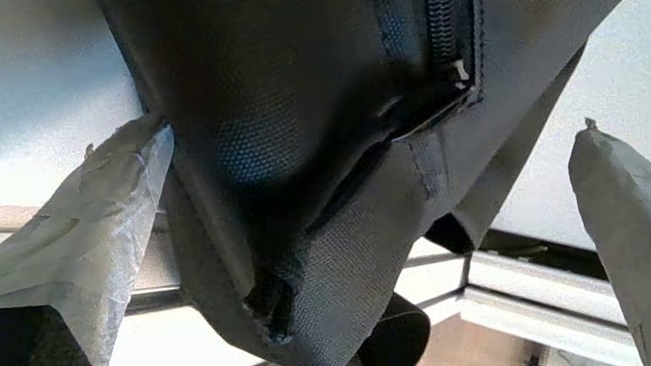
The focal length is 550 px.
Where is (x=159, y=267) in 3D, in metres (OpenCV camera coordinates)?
(-0.066, 0.033, 0.217)

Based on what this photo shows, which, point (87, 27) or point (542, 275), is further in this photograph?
point (542, 275)

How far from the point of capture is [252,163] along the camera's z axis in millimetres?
132

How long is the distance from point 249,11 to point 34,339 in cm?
7.1

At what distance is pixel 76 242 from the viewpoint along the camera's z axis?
0.091 meters

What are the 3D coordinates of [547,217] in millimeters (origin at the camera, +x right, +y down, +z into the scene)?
(243, 38, 600)

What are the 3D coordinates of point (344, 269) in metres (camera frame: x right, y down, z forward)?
(0.005, 0.024, 0.155)

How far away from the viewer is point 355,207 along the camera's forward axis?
5.73 inches

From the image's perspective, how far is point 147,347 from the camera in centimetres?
21.9

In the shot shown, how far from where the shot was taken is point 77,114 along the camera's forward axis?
0.166 metres

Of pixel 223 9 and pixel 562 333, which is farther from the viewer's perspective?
pixel 562 333

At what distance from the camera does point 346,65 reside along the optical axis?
12.9 centimetres

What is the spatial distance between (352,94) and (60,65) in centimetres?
8.9

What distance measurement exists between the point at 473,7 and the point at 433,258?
0.411m

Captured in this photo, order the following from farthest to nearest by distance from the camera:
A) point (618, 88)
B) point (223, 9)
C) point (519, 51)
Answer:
point (618, 88), point (519, 51), point (223, 9)

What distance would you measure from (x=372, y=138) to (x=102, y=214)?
7.0 cm

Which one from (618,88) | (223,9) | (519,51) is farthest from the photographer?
(618,88)

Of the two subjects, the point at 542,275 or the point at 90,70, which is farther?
the point at 542,275

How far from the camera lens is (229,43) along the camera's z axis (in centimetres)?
11.3

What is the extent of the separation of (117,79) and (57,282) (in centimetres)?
11.0

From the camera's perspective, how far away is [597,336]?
0.537m

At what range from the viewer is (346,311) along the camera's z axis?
0.166 meters

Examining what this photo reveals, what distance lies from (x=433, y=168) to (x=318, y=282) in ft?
0.181
